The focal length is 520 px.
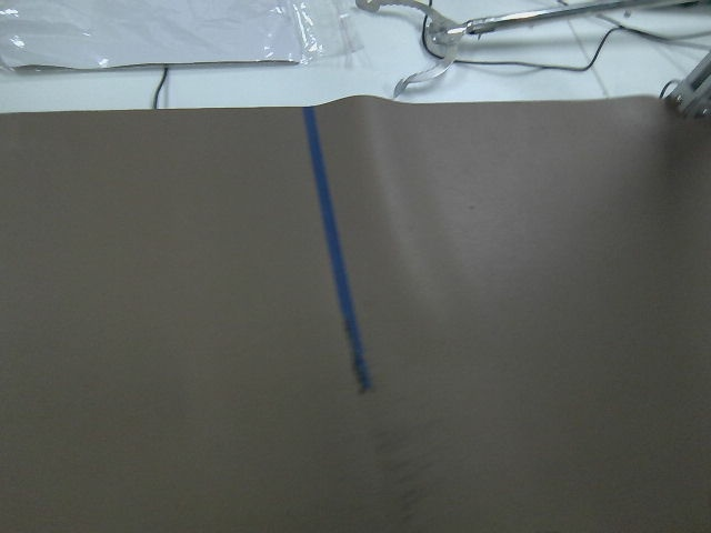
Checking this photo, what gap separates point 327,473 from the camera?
32.1cm

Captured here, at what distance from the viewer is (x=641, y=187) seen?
0.465 m

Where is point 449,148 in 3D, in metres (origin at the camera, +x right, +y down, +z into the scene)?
(0.082, -0.107, 0.456)

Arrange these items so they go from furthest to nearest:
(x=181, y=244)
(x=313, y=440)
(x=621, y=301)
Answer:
(x=621, y=301), (x=181, y=244), (x=313, y=440)

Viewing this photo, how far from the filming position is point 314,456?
325 mm

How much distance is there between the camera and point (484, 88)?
0.648 m

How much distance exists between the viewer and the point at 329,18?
2.184ft

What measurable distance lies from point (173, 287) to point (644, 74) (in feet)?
2.224

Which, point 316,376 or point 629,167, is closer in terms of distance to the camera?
point 316,376

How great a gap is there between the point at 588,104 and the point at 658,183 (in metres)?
0.102

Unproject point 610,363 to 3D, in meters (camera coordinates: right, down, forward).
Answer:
(0.188, 0.070, 0.382)

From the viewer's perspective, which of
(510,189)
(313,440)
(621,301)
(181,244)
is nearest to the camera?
(313,440)

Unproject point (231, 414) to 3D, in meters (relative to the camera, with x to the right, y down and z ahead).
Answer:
(-0.079, 0.093, 0.330)

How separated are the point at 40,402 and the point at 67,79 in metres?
0.398

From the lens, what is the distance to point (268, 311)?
0.365m

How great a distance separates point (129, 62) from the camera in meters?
0.580

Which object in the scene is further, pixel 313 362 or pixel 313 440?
pixel 313 362

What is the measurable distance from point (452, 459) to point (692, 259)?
0.909 feet

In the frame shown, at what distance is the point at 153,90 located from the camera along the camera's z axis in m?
0.572

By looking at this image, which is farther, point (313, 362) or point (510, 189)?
point (510, 189)

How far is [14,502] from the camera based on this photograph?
0.961 ft

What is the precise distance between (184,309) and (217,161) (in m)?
0.129

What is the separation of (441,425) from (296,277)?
5.75 inches
